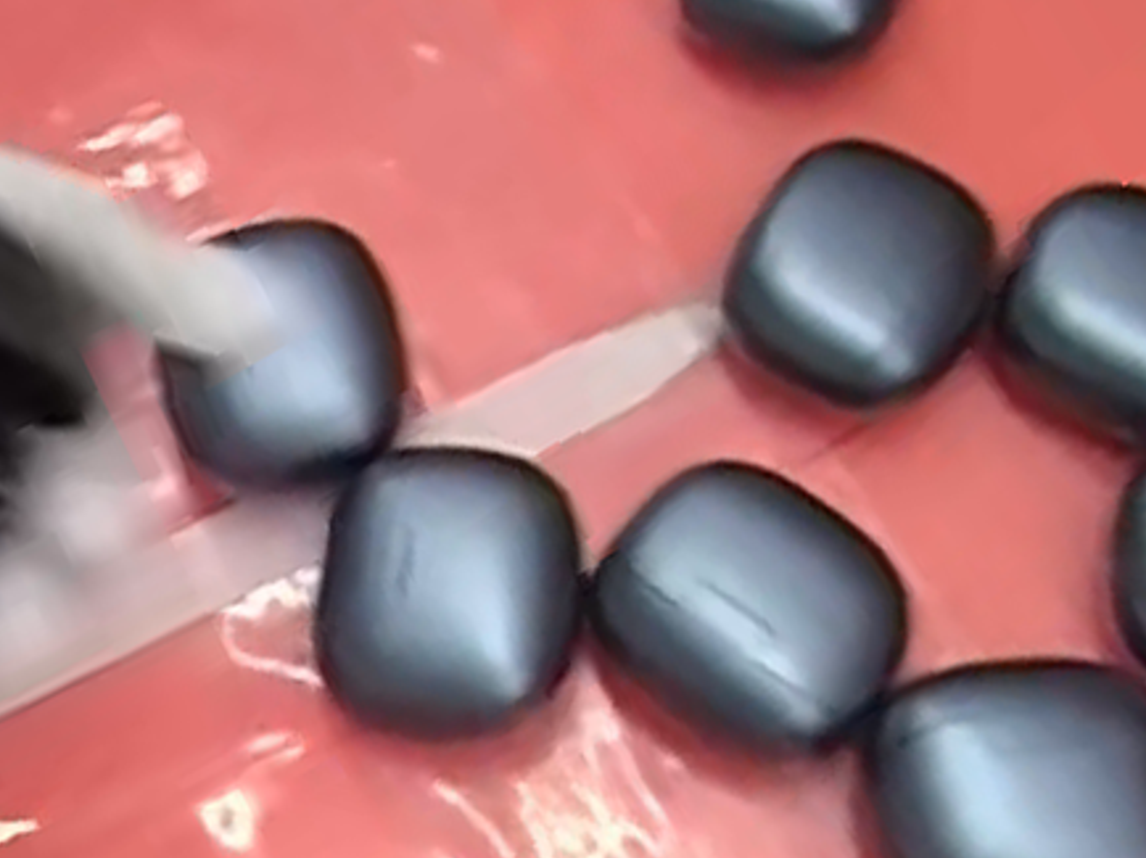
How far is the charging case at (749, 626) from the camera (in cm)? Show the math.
Edges: (631, 519), (875, 703)
Physical size: about 5.9 cm
Apparent size = sqrt((875 - 631)^2 + (703 - 519)^2) = 306 px
Focal length: about 1910 px
Distance = focal length * physical size / apparent size = 1910 * 5.9 / 306 = 36.8 cm
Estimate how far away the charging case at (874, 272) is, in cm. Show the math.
Edges: (922, 162), (793, 382)
Physical size: about 5.4 cm
Apparent size = sqrt((922 - 793)^2 + (382 - 162)^2) = 255 px
Distance = focal length * physical size / apparent size = 1910 * 5.4 / 255 = 40.4 cm
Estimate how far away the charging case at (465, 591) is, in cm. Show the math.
Edges: (447, 446), (447, 736)
Physical size: about 5.6 cm
Apparent size = 736 - 446 = 290 px
Distance = focal length * physical size / apparent size = 1910 * 5.6 / 290 = 36.9 cm
